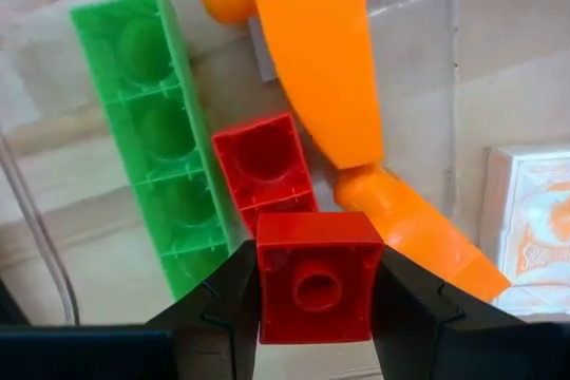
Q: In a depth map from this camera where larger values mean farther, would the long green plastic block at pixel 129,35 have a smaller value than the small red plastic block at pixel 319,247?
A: no
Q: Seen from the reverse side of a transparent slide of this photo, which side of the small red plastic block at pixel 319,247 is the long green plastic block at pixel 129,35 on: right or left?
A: right
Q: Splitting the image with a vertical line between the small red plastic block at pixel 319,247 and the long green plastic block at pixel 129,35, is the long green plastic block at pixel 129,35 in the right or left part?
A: left
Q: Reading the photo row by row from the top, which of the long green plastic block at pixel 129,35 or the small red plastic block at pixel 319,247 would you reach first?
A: the long green plastic block
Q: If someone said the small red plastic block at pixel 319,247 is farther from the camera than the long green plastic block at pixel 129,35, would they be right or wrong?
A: wrong
